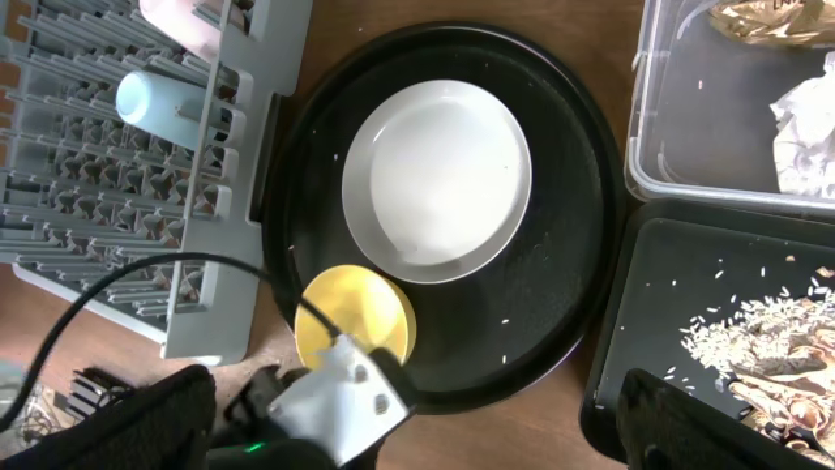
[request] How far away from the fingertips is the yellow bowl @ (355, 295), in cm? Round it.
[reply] around 33 cm
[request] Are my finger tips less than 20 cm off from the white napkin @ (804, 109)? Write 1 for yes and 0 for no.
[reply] 0
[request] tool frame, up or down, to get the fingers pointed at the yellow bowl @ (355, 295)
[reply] down
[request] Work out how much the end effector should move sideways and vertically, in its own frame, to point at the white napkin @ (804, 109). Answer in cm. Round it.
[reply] right: 25 cm; up: 3 cm
